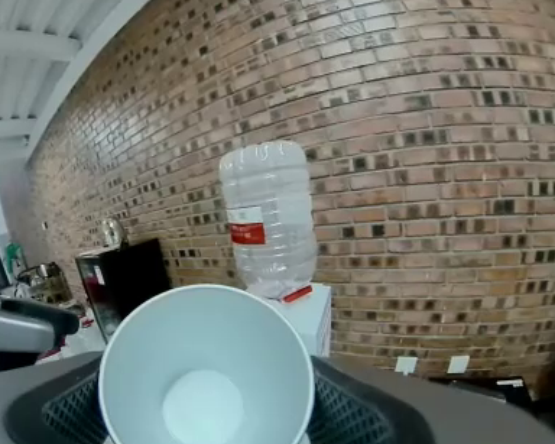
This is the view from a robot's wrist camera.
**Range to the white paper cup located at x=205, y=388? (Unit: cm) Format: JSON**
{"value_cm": 8.2}

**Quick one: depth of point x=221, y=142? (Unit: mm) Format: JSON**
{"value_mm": 947}

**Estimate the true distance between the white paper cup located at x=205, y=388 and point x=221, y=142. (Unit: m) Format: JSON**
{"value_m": 0.992}

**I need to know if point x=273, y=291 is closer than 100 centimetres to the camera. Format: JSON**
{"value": true}

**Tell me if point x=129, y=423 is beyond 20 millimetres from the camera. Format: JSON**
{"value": true}

